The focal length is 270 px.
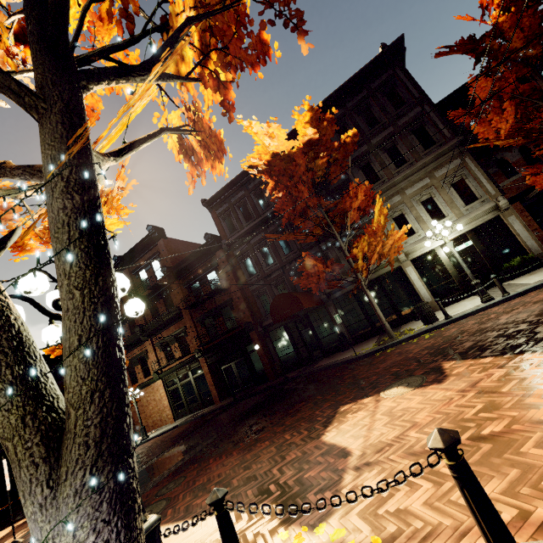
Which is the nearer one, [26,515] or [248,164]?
[26,515]

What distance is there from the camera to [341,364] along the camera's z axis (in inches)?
490

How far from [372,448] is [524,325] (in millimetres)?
5041

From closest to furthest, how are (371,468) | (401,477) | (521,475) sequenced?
1. (521,475)
2. (401,477)
3. (371,468)

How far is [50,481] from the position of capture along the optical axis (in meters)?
1.47

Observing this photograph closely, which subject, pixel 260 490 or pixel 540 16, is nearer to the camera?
pixel 260 490

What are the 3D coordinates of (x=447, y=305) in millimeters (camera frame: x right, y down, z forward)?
(9154, 1787, 14117)

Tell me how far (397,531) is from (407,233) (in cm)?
1494

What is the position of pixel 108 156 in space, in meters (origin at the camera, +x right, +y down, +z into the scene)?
(-1.70, -1.19, 2.82)

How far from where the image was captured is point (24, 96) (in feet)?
6.48

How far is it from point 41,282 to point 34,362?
1217mm

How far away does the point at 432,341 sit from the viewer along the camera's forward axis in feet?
29.1

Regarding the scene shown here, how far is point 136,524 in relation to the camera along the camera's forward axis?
1.54 metres

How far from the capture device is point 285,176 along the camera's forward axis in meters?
11.6

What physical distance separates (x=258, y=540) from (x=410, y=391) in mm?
3846

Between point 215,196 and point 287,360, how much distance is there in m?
13.2

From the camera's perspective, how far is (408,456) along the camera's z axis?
3.43 metres

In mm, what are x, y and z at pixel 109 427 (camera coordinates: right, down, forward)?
(-940, 901, 1571)

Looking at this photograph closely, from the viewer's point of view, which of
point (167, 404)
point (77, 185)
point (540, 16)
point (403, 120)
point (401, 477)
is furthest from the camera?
point (167, 404)

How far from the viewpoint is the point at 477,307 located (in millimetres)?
10141

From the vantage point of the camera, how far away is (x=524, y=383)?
3836 millimetres

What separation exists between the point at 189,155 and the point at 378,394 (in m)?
6.26

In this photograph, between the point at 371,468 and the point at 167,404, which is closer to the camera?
the point at 371,468
